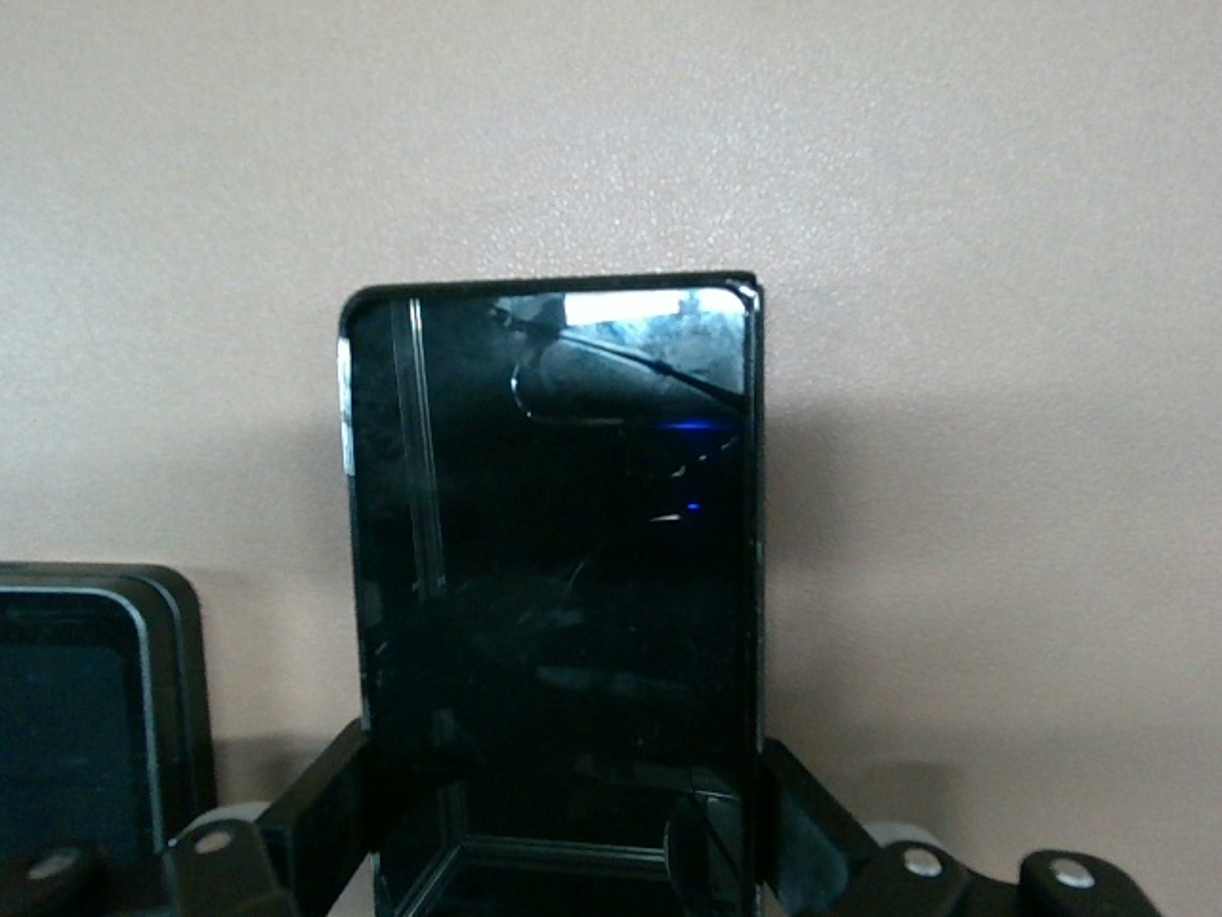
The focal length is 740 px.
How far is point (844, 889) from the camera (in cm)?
9.9
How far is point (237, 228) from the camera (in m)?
0.13
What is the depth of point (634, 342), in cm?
11.9
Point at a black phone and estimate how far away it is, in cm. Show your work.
Location: (554, 434)
Opposite edges: (358, 595), (758, 595)
Size in pixels = 758 - 358 = 400 px
True size ~ 6.9 cm
Distance from the camera = focal length * true size / size in pixels = 740 * 6.9 / 400 = 12.8 cm
